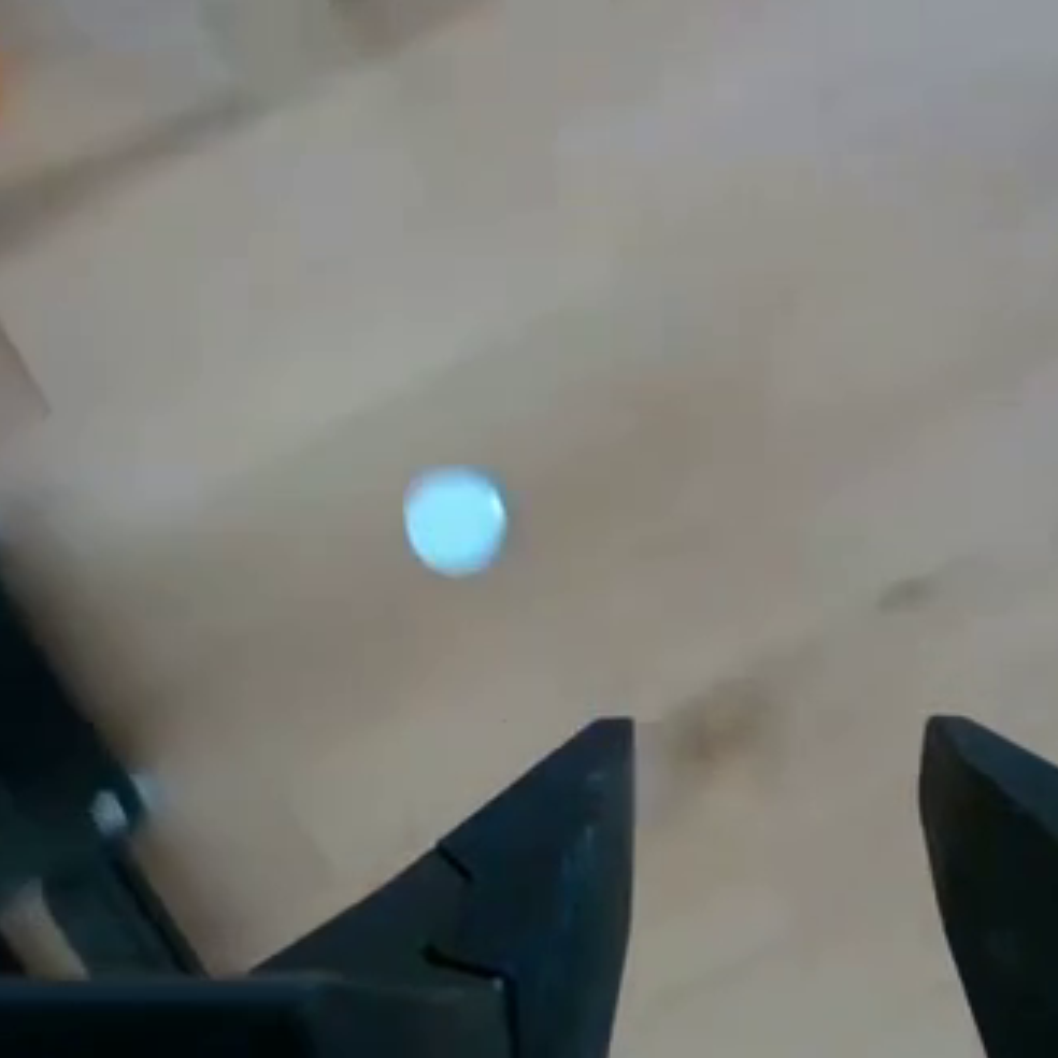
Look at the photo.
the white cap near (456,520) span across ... 1.1 inches
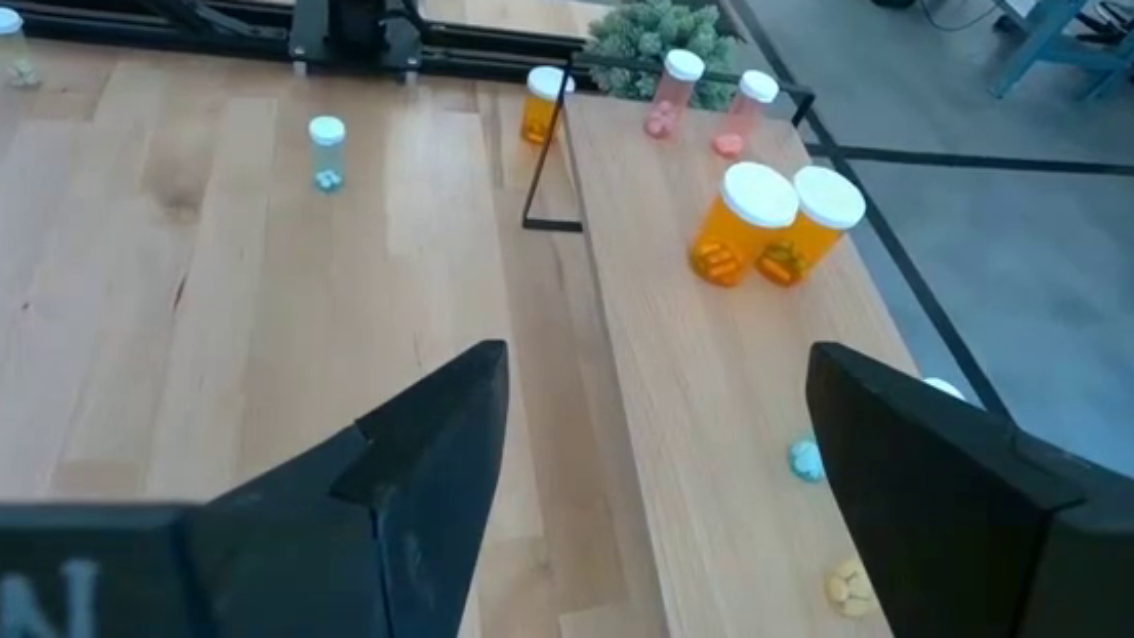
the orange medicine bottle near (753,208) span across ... 1.6 inches
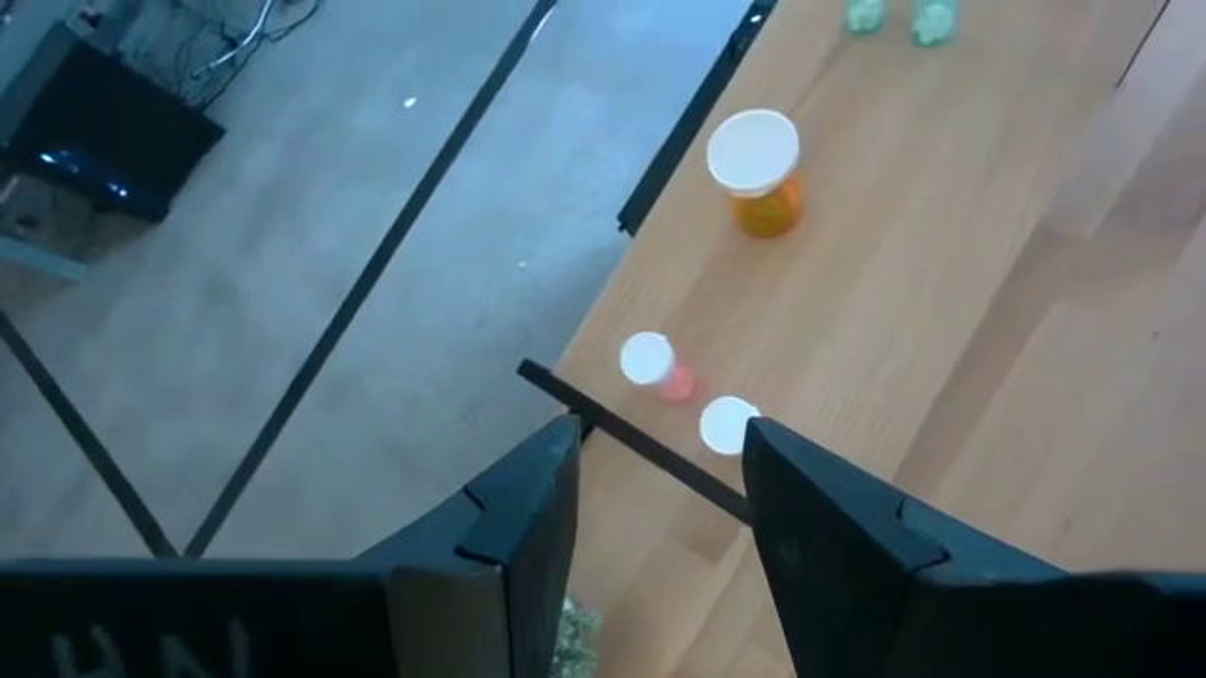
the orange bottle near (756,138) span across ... 1.6 inches
